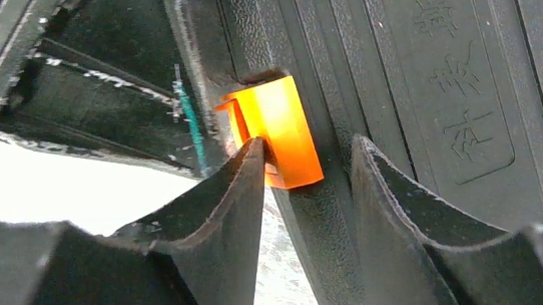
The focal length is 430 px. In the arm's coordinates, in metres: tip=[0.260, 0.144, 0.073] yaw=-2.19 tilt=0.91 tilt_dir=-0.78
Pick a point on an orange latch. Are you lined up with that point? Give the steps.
Orange latch: pixel (262, 108)
Going straight down, the gripper lands at: (309, 145)
Offset right in the image: about -0.015 m
Offset up in the image: about 0.013 m
Image right, in the arm's axes = (cos(yaw), sin(yaw)) = (cos(-2.19), sin(-2.19)) = (-0.580, -0.814)
Image up, in the arm's axes = (-sin(yaw), cos(yaw)) = (0.814, -0.580)
Move = offset right * image right + offset up * image up = -0.015 * (-0.580, -0.814) + 0.013 * (0.814, -0.580) = (0.019, 0.005) m
Goal = tip + move = (0.260, 0.144) + (0.019, 0.005) = (0.279, 0.149) m
Distance to move = sqrt(0.019^2 + 0.005^2) = 0.01965 m
Lined up (within 0.02 m)? 0.01965 < 0.02, so yes
